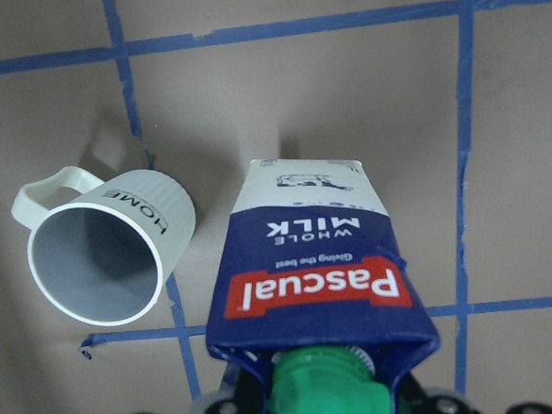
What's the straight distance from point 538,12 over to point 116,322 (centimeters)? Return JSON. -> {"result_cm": 34.8}
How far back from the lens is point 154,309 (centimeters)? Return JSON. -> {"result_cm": 38.6}
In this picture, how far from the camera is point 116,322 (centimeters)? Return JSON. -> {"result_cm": 28.1}
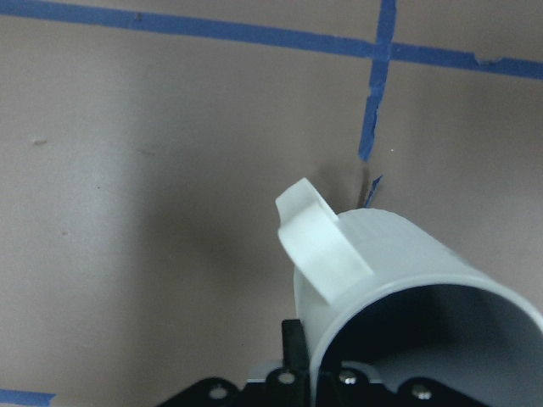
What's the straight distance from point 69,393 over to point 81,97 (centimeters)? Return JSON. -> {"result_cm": 18.8}
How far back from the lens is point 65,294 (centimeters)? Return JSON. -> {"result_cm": 24.3}
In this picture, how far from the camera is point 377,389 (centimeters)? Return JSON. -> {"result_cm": 10.9}
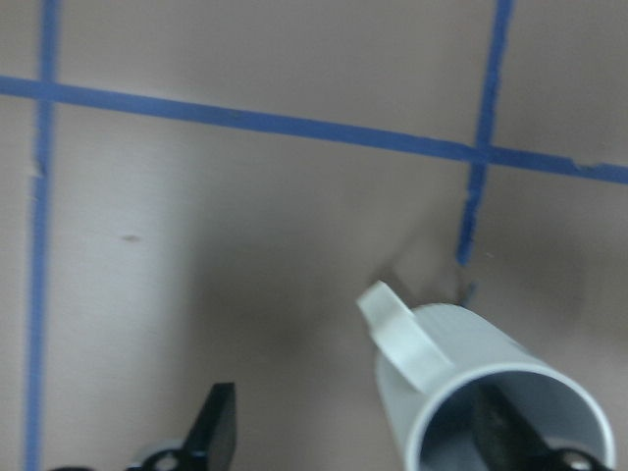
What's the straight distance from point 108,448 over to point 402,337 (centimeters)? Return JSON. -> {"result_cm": 20.8}
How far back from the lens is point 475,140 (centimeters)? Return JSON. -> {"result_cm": 27.2}
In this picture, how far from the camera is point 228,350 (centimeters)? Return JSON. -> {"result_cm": 28.6}
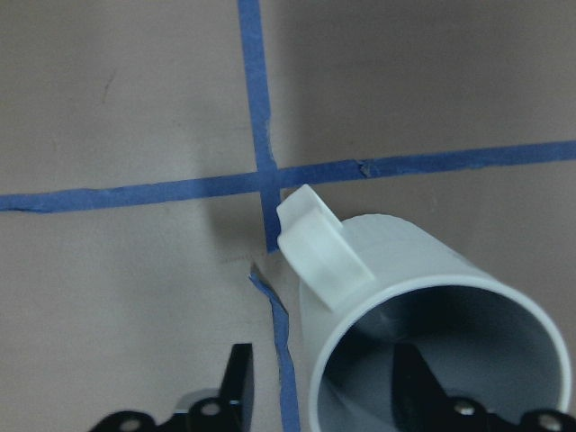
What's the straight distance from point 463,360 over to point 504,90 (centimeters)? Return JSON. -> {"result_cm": 12.8}
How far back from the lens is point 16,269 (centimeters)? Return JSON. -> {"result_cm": 20.9}
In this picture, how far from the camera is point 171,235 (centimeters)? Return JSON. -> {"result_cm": 20.9}
